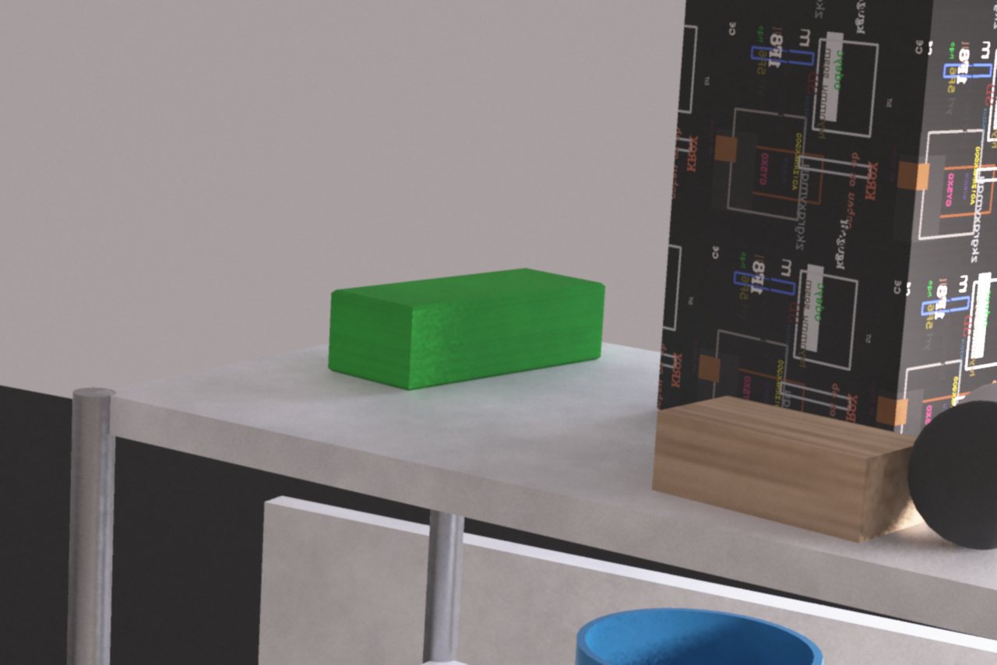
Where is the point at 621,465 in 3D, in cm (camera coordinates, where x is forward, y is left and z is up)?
(71.7, -4.0, -4.3)

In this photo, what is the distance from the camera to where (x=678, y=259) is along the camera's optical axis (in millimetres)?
788

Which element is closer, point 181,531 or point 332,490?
point 181,531

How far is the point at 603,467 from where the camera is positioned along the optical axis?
712mm

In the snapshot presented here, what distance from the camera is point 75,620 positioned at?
0.787 m

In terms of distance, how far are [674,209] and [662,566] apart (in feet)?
14.818

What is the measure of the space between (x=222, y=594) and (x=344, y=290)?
4.098 metres

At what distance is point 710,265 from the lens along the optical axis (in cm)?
77.7

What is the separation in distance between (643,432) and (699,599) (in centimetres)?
54.8

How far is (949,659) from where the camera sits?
1.228m

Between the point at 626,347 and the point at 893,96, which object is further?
the point at 626,347

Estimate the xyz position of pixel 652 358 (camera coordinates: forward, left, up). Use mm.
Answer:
(896, -62, -11)

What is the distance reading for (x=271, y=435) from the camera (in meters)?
0.736

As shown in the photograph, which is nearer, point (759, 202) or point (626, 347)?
point (759, 202)

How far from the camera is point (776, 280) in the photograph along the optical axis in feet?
2.482

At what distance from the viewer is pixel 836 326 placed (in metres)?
0.740

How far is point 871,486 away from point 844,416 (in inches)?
4.01
